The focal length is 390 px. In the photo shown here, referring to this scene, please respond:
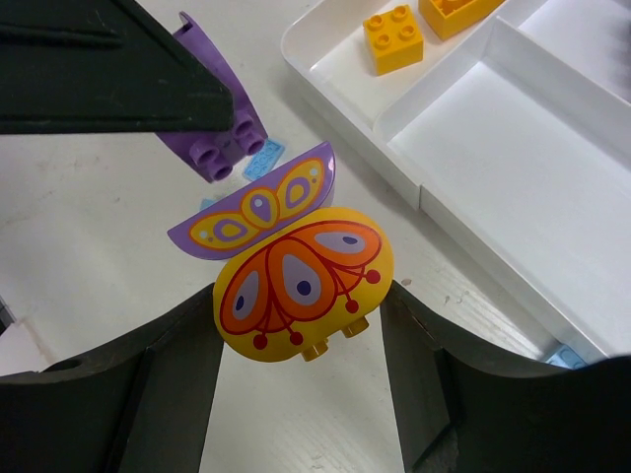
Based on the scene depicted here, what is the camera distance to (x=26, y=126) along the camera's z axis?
96 mm

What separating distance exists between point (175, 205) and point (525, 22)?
0.869 ft

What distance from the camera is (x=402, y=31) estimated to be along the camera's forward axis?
0.802ft

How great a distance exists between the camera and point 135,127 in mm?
110

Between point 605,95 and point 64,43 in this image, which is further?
point 605,95

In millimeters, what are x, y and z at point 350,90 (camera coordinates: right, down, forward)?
(23, -103, 268)

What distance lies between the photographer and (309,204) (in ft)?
0.43

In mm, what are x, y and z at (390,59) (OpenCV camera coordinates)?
(48, -117, 252)

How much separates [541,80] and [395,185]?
0.10 metres

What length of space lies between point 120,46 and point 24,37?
21 millimetres

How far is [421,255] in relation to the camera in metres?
0.23

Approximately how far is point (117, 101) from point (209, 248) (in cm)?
5.1

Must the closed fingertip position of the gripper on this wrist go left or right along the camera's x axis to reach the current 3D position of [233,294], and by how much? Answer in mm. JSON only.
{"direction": "left", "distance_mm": 22}

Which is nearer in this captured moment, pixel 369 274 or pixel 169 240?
pixel 369 274

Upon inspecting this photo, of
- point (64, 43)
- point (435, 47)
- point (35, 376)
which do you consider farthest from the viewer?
point (435, 47)

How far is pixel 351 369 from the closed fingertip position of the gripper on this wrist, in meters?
0.10

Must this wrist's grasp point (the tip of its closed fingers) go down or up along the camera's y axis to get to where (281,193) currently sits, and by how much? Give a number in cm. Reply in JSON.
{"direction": "up", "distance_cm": 3.4}

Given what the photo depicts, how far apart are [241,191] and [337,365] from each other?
0.453 ft

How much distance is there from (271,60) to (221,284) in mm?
223

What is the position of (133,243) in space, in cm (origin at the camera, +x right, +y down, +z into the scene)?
(-13.3, 0.3, 28.0)

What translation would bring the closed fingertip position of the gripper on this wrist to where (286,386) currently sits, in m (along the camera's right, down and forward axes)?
(-0.013, 0.068, 0.082)

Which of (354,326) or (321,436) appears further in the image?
(321,436)

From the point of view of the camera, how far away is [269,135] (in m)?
0.28

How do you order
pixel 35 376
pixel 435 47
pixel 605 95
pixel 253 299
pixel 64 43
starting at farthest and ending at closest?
pixel 435 47 > pixel 605 95 > pixel 253 299 > pixel 64 43 > pixel 35 376

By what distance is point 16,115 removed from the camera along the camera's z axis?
9.7 cm

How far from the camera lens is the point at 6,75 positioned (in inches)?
3.75

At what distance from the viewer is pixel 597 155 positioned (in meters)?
0.22
